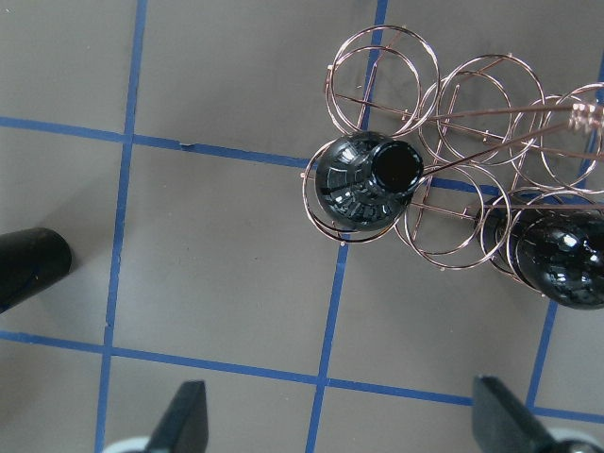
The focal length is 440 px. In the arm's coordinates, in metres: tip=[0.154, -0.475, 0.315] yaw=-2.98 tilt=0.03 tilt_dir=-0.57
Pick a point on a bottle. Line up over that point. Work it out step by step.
Bottle: pixel (370, 172)
Going straight down, the gripper lands at: (321, 258)
Gap right in the image ~ 0.020 m
Gap up in the image ~ 0.081 m
Image right, in the arm's axes = (cos(yaw), sin(yaw)) = (cos(-2.98), sin(-2.98)) = (-0.987, -0.161)
Image up, in the arm's axes = (-sin(yaw), cos(yaw)) = (0.161, -0.987)
Move = gap right * image right + gap up * image up = 0.020 * (-0.987, -0.161) + 0.081 * (0.161, -0.987) = (-0.007, -0.083) m
Target = tip + move = (0.154, -0.475) + (-0.007, -0.083) = (0.147, -0.558) m
Distance to move = sqrt((-0.007)**2 + (-0.083)**2) = 0.083 m
Lined up to begin with (within 0.02 m)? 0.083 >= 0.02, so no
